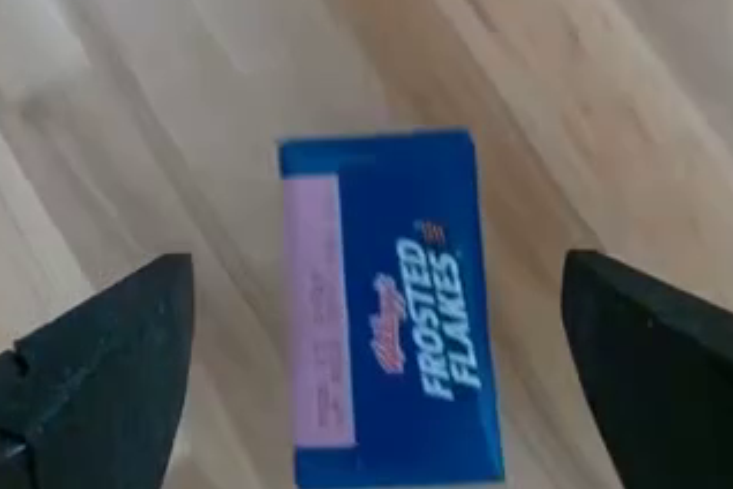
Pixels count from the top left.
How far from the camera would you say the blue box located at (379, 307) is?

approximately 0.15 m

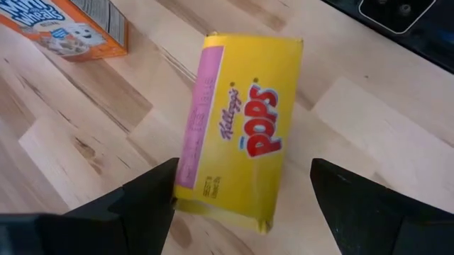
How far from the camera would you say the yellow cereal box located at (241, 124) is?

approximately 0.08 m

